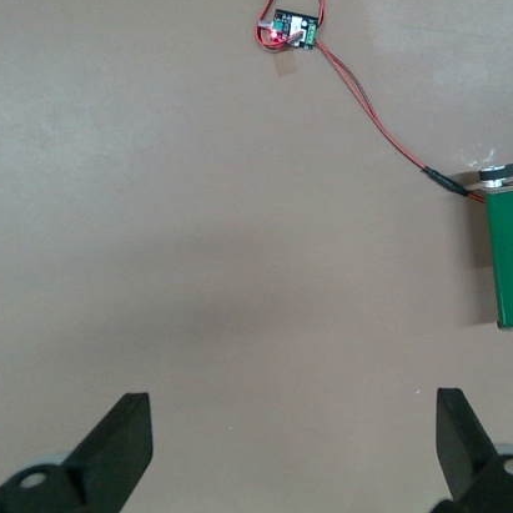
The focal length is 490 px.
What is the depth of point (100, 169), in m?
0.579
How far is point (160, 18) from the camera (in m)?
0.545
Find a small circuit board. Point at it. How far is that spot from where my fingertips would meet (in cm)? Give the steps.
Where the fingertips would meet: at (296, 401), depth ≈ 16.4 cm
Small circuit board: at (288, 25), depth ≈ 53.1 cm
Ahead = object depth - fingertip depth = 53.1 - 16.4 = 36.7 cm
Right of the fingertips ≈ -3.2 cm
Down from the fingertips ≈ -27.5 cm
Straight-line distance = √(ahead² + right² + down²) = √(36.7² + (-3.2)² + (-27.5)²) = 46.0 cm
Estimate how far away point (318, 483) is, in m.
0.645
